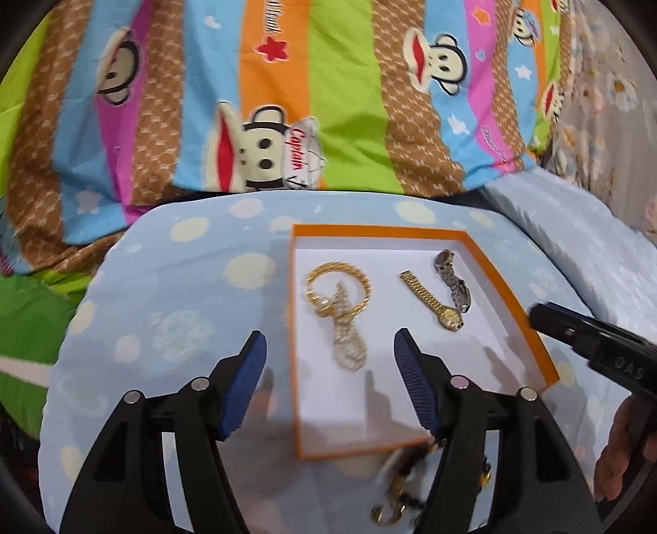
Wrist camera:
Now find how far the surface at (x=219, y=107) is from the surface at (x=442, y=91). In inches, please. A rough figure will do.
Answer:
20 inches
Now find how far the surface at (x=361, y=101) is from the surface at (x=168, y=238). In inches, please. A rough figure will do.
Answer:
16 inches
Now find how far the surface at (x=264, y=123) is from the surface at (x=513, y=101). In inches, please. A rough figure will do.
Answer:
30 inches
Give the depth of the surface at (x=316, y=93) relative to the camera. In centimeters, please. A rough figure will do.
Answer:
38 centimeters
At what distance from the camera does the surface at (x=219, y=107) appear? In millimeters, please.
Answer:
326 millimeters
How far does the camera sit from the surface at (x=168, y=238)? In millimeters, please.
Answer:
264 millimeters
